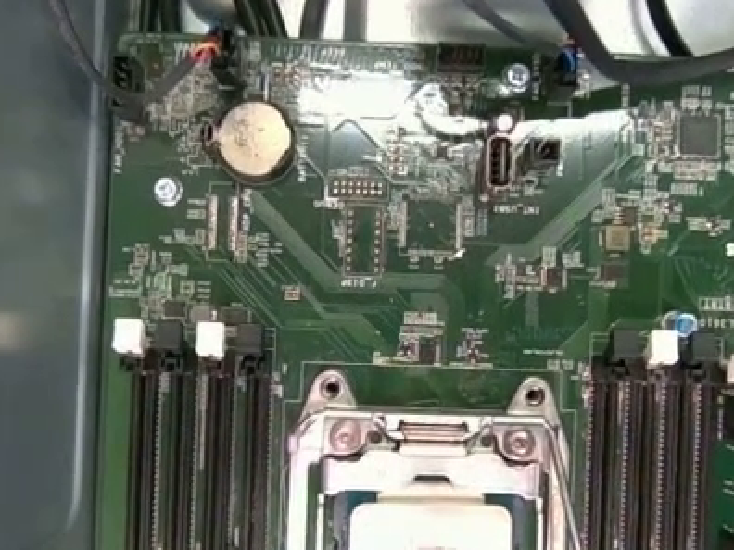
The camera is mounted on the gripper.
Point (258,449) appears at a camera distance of 0.196 metres.
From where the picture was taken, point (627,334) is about 0.184 metres away.
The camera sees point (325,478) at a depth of 0.192 metres.
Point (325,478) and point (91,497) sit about 0.063 metres from each other.
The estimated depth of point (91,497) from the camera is 0.197 metres.
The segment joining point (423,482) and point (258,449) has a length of 0.045 metres.
